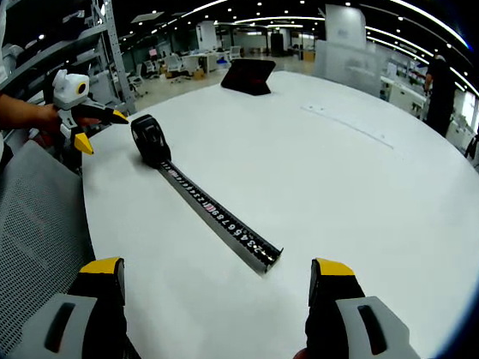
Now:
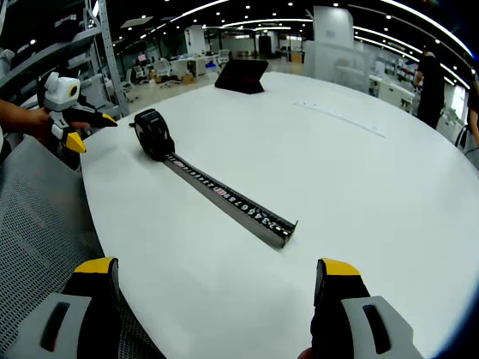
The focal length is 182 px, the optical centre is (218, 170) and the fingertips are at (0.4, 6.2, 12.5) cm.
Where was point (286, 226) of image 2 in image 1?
[271, 251]
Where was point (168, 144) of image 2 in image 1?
[164, 151]
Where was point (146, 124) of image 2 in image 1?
[141, 131]
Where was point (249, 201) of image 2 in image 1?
[237, 221]
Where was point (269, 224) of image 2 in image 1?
[254, 247]
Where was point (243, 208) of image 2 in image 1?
[230, 228]
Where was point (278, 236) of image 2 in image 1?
[262, 262]
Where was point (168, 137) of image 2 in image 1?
[164, 144]
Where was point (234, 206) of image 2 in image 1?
[221, 225]
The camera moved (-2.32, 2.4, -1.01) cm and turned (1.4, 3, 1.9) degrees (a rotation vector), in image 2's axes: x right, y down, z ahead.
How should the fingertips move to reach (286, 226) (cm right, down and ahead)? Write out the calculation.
Match in image 1: (271, 251)
Lens distortion: too large to triangulate
Estimated depth ≈ 17.0 cm
Right of the camera ≈ 7.0 cm
Down from the camera ≈ 5.7 cm
From the fingertips = (right, down, depth) − fingertips = (7.0, 5.7, 17.0) − (0.4, 6.2, 12.5) = (6.6, -0.5, 4.5) cm
Would closing now pinch that exact spot? no
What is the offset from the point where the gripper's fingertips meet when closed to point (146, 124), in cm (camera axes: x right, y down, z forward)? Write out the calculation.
Match in image 1: (141, 131)
Lens distortion: small
Without the rotation = (141, 131) rotated by (-1.4, -3, -1.9) degrees = (129, 138)
Disparity in x = 129 − 146 = -17 px
Pixels from centre = 129 − 218 = -89 px
Depth = (focal length × move right − pixels from centre × move ahead) / disparity = (182 × (-2.32) − (-89) × (-1.01)) / (-17) = (-422.24 − 89.89) / (-17) = -512.13 / (-17) = 30.1 cm
Right of the camera ≈ -12.9 cm
Down from the camera ≈ -8.3 cm
From the fingertips = (right, down, depth) − fingertips = (-12.9, -8.3, 30.1) − (0.4, 6.2, 12.5) = (-13.3, -14.5, 17.6) cm
Would closing now pinch that exact spot? no
